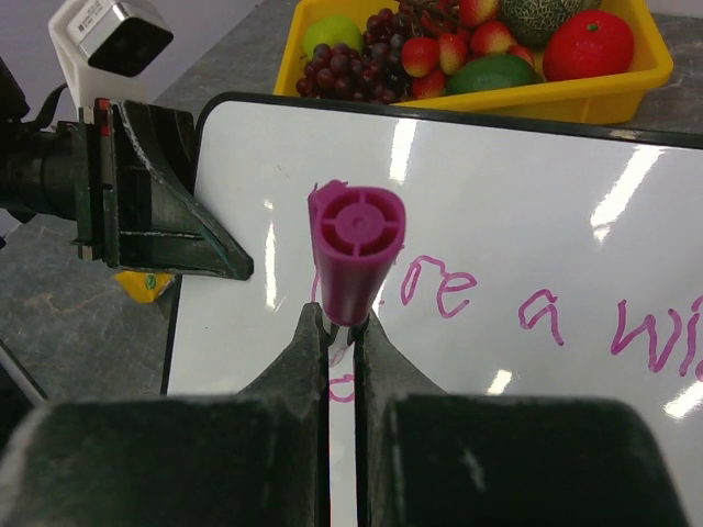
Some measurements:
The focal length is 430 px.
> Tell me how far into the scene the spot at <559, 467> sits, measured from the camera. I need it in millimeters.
Approx. 34 millimeters
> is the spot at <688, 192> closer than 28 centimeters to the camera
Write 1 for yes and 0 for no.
1
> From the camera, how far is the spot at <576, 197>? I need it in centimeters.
Approx. 18.8 centimeters
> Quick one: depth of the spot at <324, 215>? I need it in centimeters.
Approx. 6.5 centimeters
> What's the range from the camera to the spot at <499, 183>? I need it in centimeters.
Approx. 20.2 centimeters
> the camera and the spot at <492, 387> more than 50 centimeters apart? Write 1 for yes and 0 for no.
0
